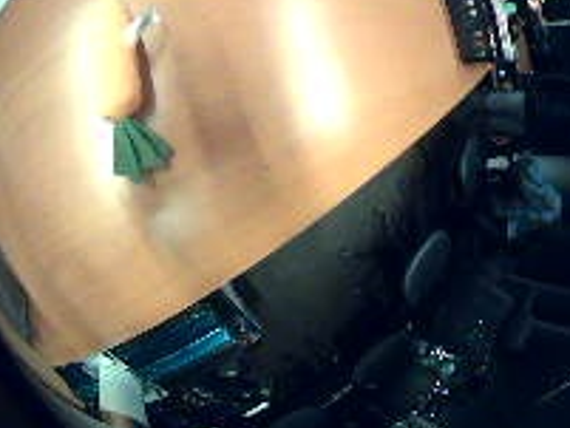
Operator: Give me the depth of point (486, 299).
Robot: 106.6 cm
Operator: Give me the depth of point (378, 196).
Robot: 150.2 cm
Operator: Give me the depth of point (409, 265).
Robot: 105.3 cm
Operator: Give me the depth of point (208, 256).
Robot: 31.3 cm
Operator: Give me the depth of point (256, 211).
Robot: 32.4 cm
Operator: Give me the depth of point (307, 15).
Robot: 24.7 cm
